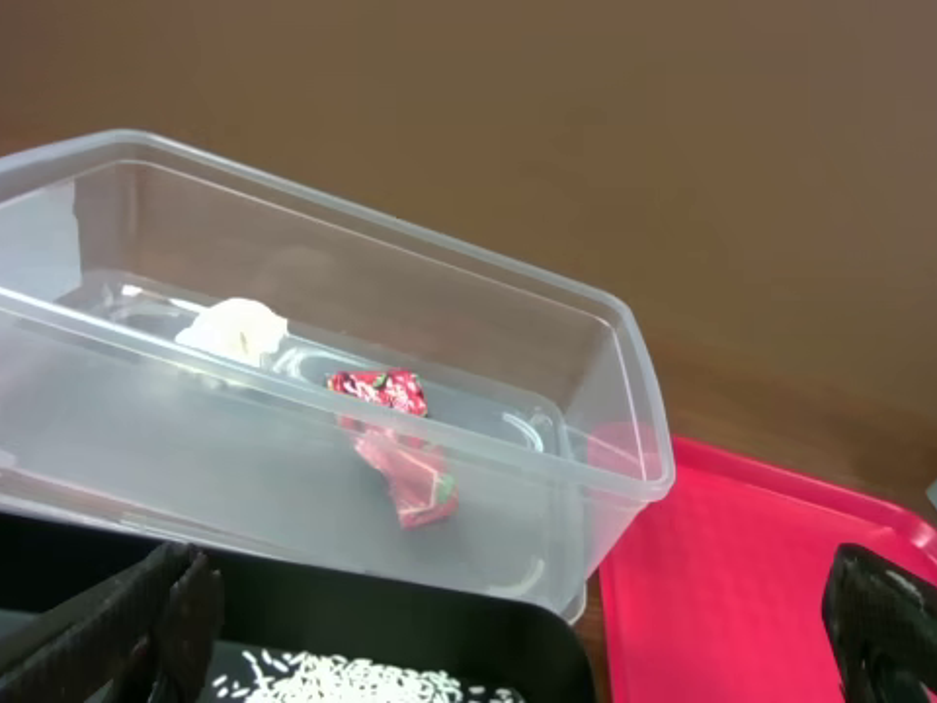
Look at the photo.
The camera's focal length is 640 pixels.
Determine if the end effector, advanced 20 cm along its pointing direction, would still be short of the red wrapper located at (x=393, y=452). True or false?
=> false
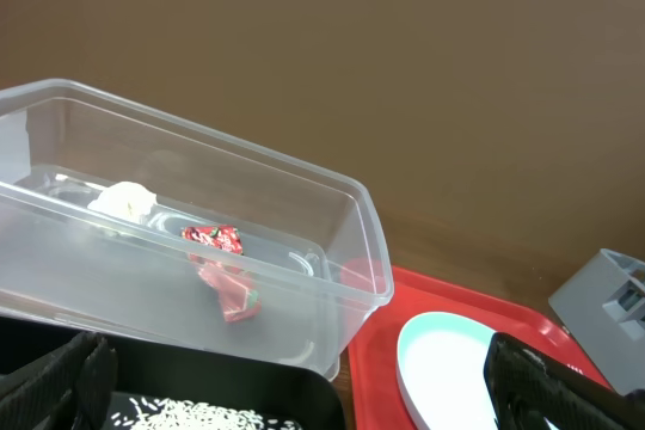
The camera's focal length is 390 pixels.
Determine if the end effector, advanced 20 cm along its pointing direction, would still be short of the red tray located at (x=425, y=294). True or false?
=> true
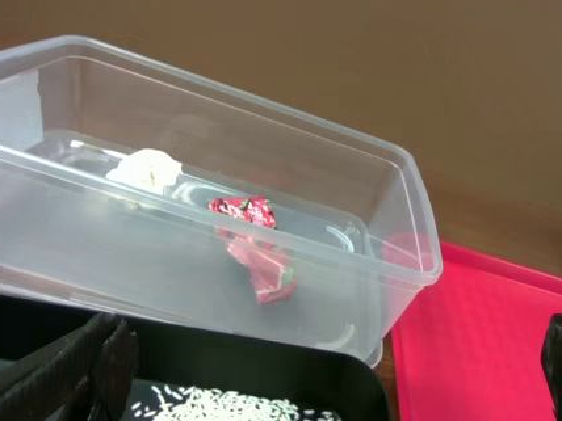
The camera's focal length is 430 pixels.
Determine if the end effector, advanced 9 cm along its pointing direction, would still be short of the red tray located at (x=468, y=331). True or false?
=> true
